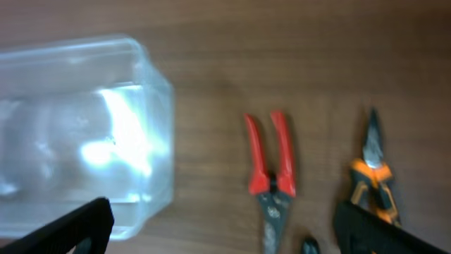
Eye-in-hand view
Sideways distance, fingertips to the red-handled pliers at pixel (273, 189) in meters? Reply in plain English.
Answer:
Around 0.055 m right.
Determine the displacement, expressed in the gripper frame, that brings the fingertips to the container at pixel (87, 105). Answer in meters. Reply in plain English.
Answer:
In the end effector's own frame, reaching the container at pixel (87, 105) takes a move of 0.196 m left, 0.036 m down and 0.233 m forward.
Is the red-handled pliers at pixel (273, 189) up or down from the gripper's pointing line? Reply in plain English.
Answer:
In the gripper frame, pointing straight at the red-handled pliers at pixel (273, 189) requires the gripper to move down.
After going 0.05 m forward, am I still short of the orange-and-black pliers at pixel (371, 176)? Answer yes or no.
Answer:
yes
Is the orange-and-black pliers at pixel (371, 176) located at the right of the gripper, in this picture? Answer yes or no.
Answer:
yes
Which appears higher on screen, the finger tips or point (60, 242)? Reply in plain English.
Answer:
In the picture, the finger tips appear higher than point (60, 242).
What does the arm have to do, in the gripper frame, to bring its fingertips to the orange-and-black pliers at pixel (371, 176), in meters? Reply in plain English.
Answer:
Move 0.154 m right, 0.075 m down and 0.123 m forward.
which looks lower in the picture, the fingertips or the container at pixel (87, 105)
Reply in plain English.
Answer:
The fingertips are lower in the picture.
